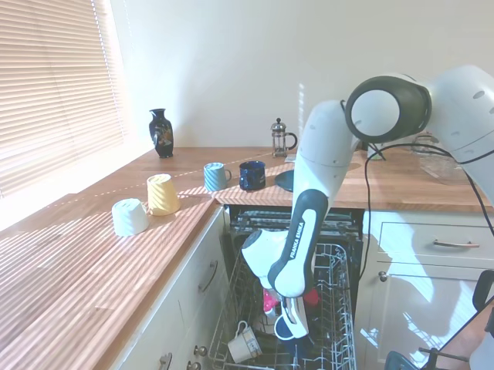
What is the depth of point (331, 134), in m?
0.572
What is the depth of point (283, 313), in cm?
73.9
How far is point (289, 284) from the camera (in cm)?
64.0
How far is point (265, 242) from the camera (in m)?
0.746
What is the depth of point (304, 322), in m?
0.757
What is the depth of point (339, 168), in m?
0.604
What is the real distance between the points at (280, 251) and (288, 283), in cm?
7.9
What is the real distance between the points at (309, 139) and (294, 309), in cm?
41.5
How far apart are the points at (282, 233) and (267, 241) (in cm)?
4.3
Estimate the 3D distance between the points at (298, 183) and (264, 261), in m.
0.233
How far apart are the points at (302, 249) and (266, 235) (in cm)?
14.6
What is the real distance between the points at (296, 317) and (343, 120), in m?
0.468
